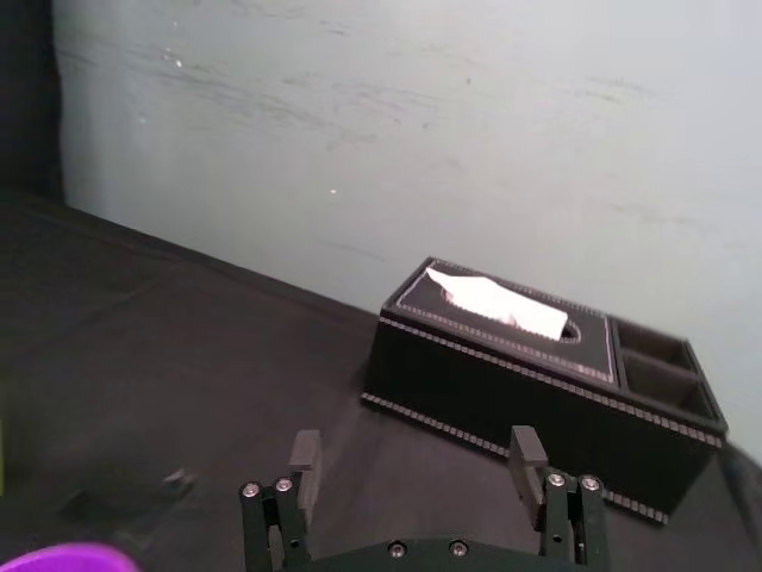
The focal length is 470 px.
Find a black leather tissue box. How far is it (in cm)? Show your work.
Pixel: (614, 396)
Edge pixels: (380, 312), (717, 450)
Size in pixels = sqrt((717 - 380)^2 + (450 - 312)^2) = 364 px
Physical size ≈ 23.8 cm
Distance from the camera = focal length * physical size / size in pixels = 470 * 23.8 / 364 = 30.7 cm
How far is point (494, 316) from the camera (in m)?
0.369
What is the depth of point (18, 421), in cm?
30.9
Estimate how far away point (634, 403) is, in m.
0.303
